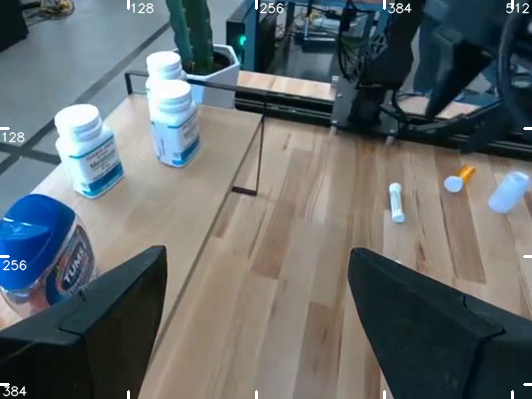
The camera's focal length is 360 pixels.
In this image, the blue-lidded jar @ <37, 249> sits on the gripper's left.
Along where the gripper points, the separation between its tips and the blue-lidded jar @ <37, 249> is 10.4 centimeters.
